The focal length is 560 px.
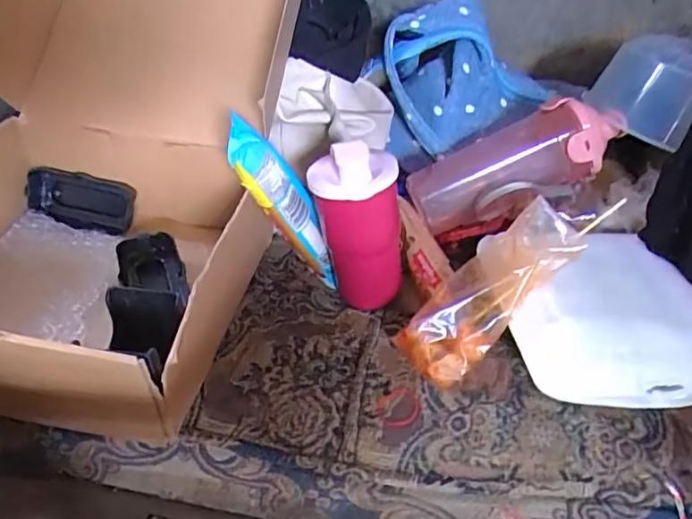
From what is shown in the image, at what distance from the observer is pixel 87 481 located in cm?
42.3

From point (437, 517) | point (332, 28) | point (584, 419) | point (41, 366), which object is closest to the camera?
point (41, 366)

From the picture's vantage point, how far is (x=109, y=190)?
0.572 metres

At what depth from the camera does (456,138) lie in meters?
0.650

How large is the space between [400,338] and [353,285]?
0.139 meters

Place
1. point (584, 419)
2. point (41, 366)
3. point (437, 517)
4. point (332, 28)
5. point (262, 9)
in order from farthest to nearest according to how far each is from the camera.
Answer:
point (332, 28)
point (262, 9)
point (584, 419)
point (437, 517)
point (41, 366)

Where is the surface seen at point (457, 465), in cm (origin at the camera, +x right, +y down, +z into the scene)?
(7.8, 14.5, 39.1)

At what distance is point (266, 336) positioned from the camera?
1.586ft

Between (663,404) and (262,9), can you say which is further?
(262,9)

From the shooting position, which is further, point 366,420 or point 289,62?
point 289,62

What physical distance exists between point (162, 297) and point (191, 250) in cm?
16.1

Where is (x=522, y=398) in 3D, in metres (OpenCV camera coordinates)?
(0.139, 0.110, 0.440)

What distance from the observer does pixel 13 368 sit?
0.354 m

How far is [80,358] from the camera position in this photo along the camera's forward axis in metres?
0.331

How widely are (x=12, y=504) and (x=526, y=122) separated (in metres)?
0.571

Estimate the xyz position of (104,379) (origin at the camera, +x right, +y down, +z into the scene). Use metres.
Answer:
(-0.149, 0.074, 0.344)

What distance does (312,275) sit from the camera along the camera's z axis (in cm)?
54.7

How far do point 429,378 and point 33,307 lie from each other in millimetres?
347

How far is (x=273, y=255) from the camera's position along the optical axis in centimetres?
57.5

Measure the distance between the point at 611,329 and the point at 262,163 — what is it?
11.68 inches

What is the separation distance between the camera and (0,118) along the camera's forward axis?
56.8cm

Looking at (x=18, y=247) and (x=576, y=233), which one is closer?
(x=576, y=233)

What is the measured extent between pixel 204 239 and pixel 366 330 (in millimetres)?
190
